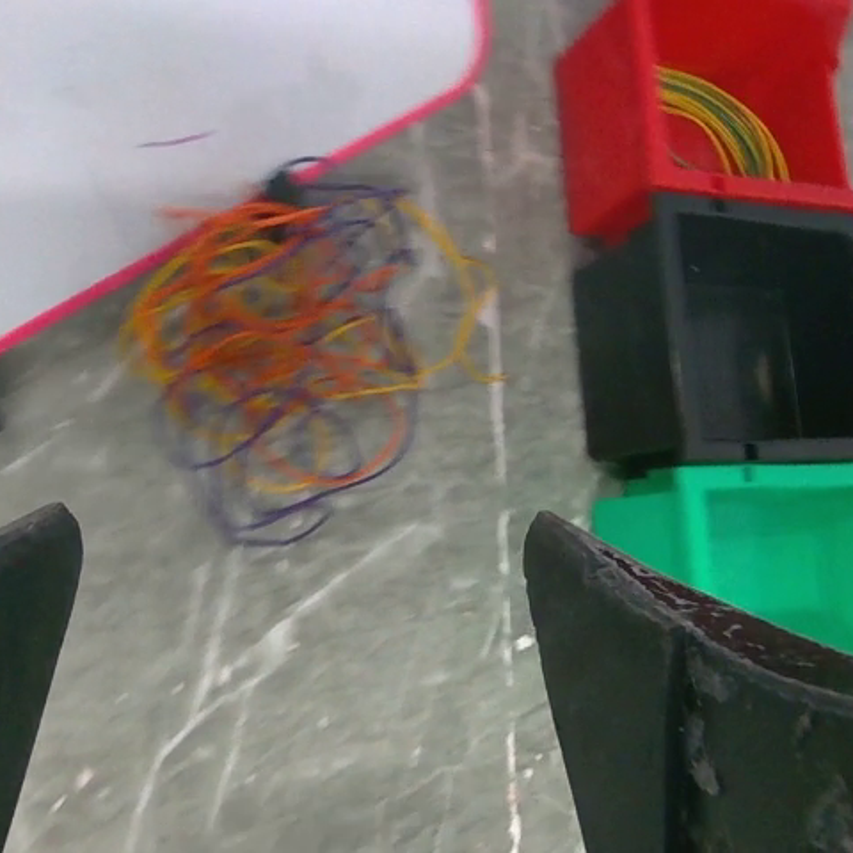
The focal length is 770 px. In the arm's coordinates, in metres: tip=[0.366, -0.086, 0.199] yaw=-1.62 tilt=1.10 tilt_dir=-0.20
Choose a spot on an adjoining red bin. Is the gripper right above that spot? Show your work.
Adjoining red bin: pixel (757, 45)
Going straight down, the gripper lands at: (183, 551)
Offset right in the image: about 0.288 m
Offset up in the image: about 0.276 m
Image right, in the arm's axes = (cos(yaw), sin(yaw)) = (cos(-1.62), sin(-1.62)) = (-0.049, -0.999)
Image up, in the arm's axes = (-sin(yaw), cos(yaw)) = (0.999, -0.049)
Move = offset right * image right + offset up * image up = 0.288 * (-0.049, -0.999) + 0.276 * (0.999, -0.049) = (0.262, -0.301) m
Goal = tip + move = (0.366, -0.086) + (0.262, -0.301) = (0.628, -0.387) m
Length of the move = sqrt(0.262^2 + (-0.301)^2) = 0.399 m
Lined up (within 0.02 m)? 0.399 >= 0.02, so no
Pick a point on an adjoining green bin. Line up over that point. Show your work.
Adjoining green bin: pixel (773, 534)
Going straight down, the gripper lands at: (183, 551)
Offset right in the image: about 0.321 m
Offset up in the image: about 0.017 m
Image right, in the arm's axes = (cos(yaw), sin(yaw)) = (cos(-1.62), sin(-1.62)) = (-0.049, -0.999)
Image up, in the arm's axes = (-sin(yaw), cos(yaw)) = (0.999, -0.049)
Move = offset right * image right + offset up * image up = 0.321 * (-0.049, -0.999) + 0.017 * (0.999, -0.049) = (0.001, -0.322) m
Goal = tip + move = (0.366, -0.086) + (0.001, -0.322) = (0.367, -0.408) m
Length of the move = sqrt(0.001^2 + (-0.322)^2) = 0.322 m
Already lined up (within 0.02 m)? 0.322 >= 0.02, so no
